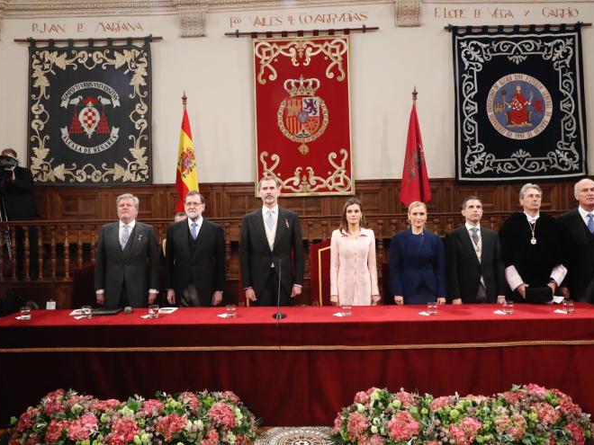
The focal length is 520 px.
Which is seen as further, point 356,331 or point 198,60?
point 198,60

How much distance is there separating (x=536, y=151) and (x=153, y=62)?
5436mm

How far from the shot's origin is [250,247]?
4135 millimetres

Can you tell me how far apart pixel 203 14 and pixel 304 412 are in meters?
5.89

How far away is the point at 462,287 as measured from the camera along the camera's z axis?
157 inches

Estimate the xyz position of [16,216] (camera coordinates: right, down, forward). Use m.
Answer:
(-3.51, -0.08, 6.39)

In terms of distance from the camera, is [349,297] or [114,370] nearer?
[114,370]

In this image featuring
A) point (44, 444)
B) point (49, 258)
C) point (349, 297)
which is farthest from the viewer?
point (49, 258)

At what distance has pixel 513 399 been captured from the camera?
9.31 ft

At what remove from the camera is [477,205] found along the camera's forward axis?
12.9ft

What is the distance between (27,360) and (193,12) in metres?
5.56

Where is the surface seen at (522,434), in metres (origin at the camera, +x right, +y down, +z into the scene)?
(1.12, 1.06, 2.61)

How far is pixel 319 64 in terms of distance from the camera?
7.17 m

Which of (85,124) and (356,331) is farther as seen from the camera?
(85,124)

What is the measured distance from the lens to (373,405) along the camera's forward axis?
2.80 metres

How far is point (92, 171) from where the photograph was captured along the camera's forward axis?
7145 mm

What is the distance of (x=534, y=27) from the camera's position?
7.15 metres

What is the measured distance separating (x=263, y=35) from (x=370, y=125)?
194 centimetres

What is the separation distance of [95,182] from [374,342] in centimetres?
540

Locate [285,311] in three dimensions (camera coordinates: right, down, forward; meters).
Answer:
(-0.07, 0.58, 3.40)

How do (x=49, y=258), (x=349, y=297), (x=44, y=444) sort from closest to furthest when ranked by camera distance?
(x=44, y=444) < (x=349, y=297) < (x=49, y=258)

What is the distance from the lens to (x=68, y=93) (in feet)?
23.4

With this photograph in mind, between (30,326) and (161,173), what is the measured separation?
177 inches
